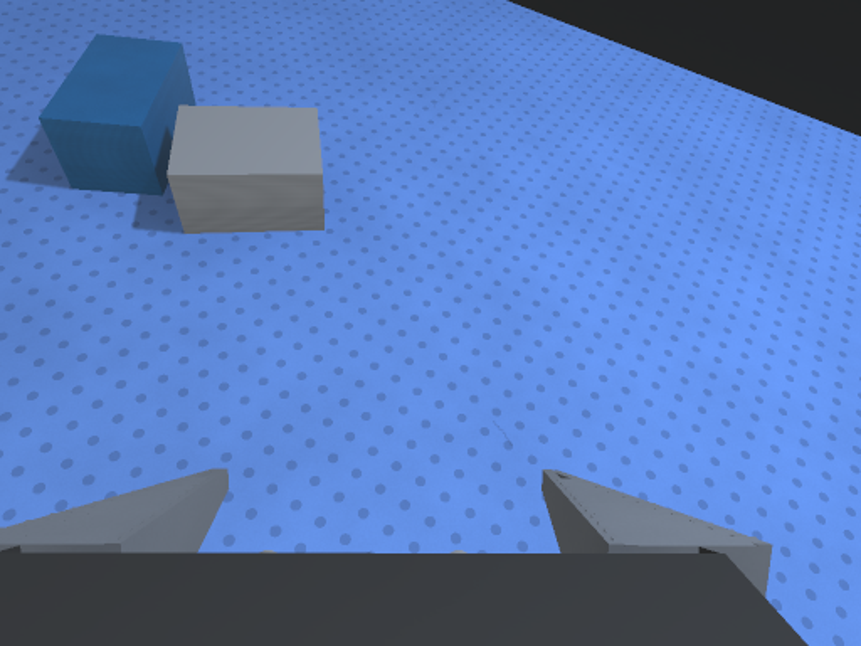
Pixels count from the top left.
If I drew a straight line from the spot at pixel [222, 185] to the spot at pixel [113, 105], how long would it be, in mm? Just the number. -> 72
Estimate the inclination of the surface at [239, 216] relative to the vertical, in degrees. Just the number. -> 0
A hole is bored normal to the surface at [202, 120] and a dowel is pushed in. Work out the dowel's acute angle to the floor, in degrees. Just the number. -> 90
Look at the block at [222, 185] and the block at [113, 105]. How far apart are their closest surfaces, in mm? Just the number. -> 10
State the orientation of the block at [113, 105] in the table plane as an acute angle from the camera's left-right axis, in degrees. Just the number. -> 88
